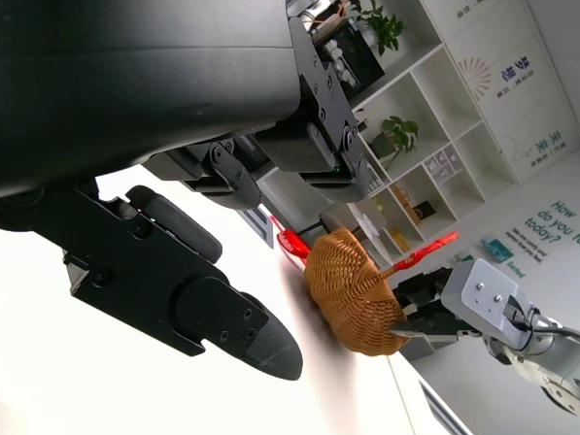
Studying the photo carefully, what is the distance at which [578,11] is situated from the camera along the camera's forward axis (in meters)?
2.741

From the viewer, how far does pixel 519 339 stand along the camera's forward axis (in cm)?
34.7

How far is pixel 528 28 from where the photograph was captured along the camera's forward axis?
3170 mm

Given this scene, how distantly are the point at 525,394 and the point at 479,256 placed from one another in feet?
4.229

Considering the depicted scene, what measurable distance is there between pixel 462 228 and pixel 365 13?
2.225 meters

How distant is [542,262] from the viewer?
9.901 feet

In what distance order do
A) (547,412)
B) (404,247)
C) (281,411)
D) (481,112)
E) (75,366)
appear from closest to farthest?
(75,366)
(281,411)
(547,412)
(481,112)
(404,247)

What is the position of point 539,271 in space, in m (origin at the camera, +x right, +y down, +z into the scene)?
(1.970, 0.426, 2.986)

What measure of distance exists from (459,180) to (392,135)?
2.850 ft

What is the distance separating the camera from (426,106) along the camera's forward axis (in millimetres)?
3579

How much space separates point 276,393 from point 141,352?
146mm

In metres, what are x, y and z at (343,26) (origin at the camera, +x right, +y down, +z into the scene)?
(0.467, -1.671, 3.335)

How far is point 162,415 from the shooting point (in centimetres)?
22.6

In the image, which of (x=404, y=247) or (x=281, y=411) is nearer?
(x=281, y=411)

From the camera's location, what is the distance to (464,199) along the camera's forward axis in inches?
157.37

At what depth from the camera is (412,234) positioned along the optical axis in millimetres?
4142

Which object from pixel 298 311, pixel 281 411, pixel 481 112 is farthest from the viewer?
pixel 481 112

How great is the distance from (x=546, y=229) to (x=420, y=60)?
180.7cm

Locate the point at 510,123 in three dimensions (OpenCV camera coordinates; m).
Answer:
(2.034, -0.866, 3.491)

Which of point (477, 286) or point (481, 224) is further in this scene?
point (481, 224)

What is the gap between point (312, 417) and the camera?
36.7cm

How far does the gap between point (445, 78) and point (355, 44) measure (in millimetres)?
906

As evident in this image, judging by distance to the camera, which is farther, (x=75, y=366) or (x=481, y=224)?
(x=481, y=224)
